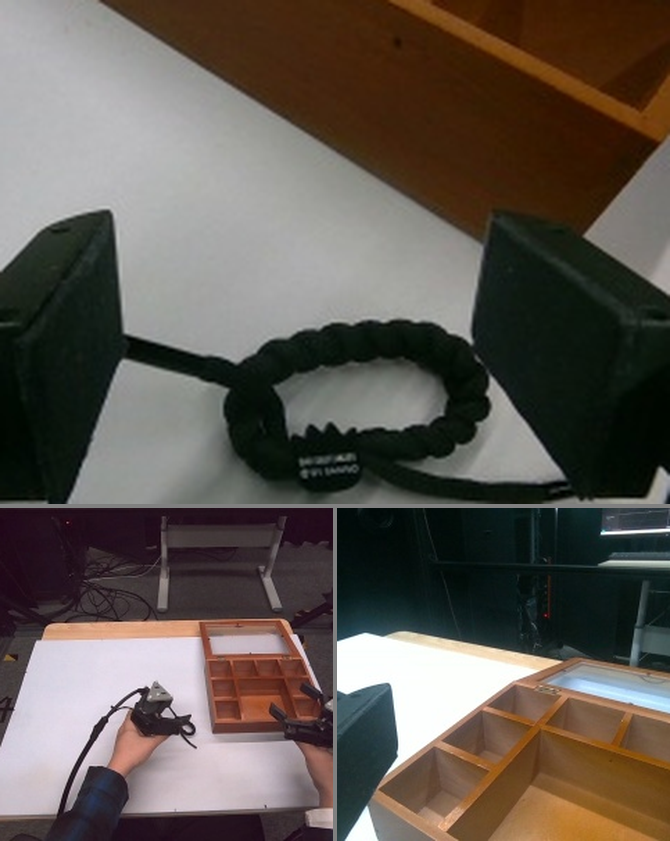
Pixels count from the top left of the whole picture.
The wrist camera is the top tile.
For this image, is the point at column 1, row 386 less than 4.1 cm away from the camera? Answer yes or no.
=> No
Depth to the point at column 504, row 174, please. (Unit: centimetres) Digits only.
=> 16.3
depth from camera for the point at column 479, row 386
(Unit: centimetres) Digits only.
=> 14.5
